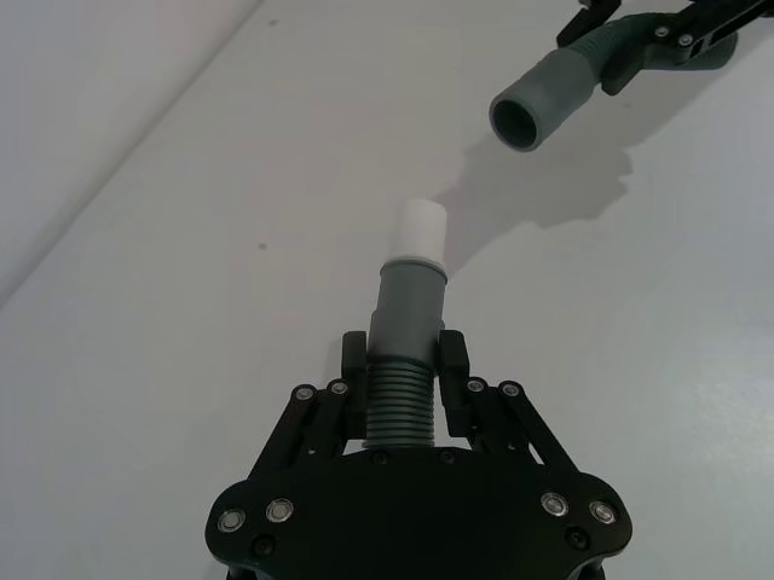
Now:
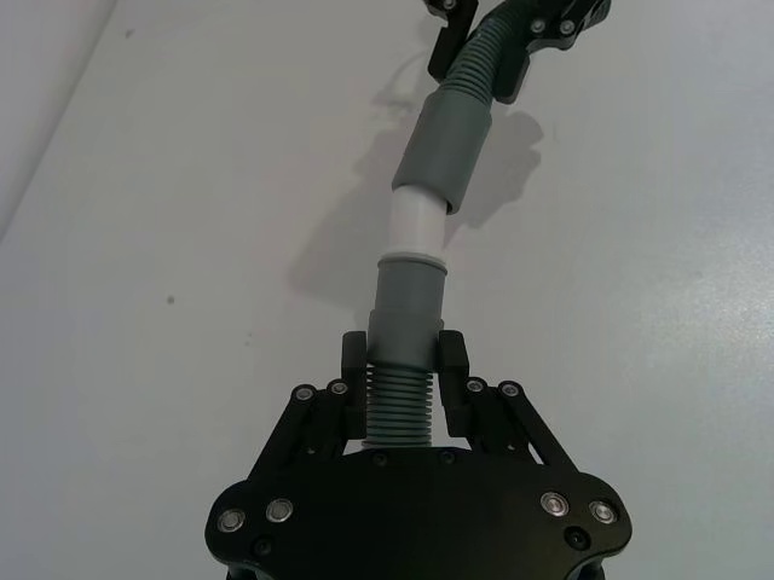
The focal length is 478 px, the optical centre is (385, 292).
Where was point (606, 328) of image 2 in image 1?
[673, 354]
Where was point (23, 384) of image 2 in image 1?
[124, 294]
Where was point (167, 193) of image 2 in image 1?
[284, 163]
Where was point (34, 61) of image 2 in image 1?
[195, 34]
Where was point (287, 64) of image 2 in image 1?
[413, 78]
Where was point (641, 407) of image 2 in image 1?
[697, 430]
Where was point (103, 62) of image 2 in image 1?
[248, 47]
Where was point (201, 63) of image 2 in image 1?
[336, 63]
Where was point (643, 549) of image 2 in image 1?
[680, 555]
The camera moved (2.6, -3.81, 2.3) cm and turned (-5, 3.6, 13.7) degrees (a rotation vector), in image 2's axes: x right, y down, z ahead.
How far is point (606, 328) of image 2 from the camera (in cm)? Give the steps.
In image 1: (673, 354)
Lens distortion: small
With the camera's turn undone = (673, 354) rotated by (5, -3.6, -13.7) degrees = (635, 247)
Shift in y = 247 − 328 = -81 px
Pixels from centre = 247 − 292 = -45 px
Depth = (focal length × move down − pixels from centre × move ahead) / shift = (478 × (-3.81) − (-45) × 2.3) / (-81) = (-1821.18 − (-103.5)) / (-81) = -1717.68 / (-81) = 21.2 cm
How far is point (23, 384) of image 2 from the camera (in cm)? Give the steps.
In image 1: (124, 294)
Lens distortion: small
With the camera's turn undone = (124, 294) rotated by (5, -3.6, -13.7) degrees = (88, 320)
Shift in x = 88 − 23 = 65 px
Pixels from centre = 88 − 385 = -297 px
Depth = (focal length × move right − pixels from centre × move ahead) / shift = (478 × 2.6 − (-297) × 2.3) / 65 = (1242.8 − (-683.1)) / 65 = 1925.9 / 65 = 29.6 cm
